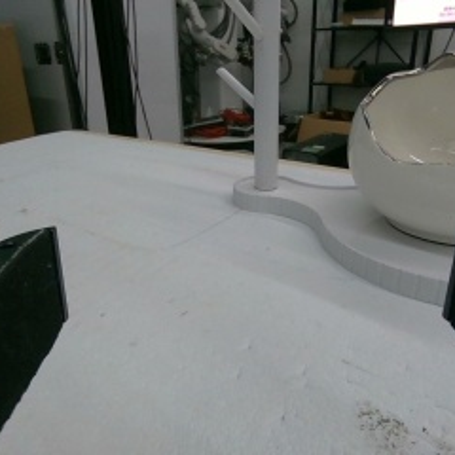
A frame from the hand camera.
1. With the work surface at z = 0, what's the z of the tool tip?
Approx. 8.0 centimetres
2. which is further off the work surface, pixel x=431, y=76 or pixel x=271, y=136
Pixel x=431, y=76
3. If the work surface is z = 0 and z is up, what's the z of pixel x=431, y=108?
Approx. 8.0 centimetres
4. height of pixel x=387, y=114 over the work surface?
Approx. 7.7 centimetres
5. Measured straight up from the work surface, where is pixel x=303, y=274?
Approx. 0.0 centimetres
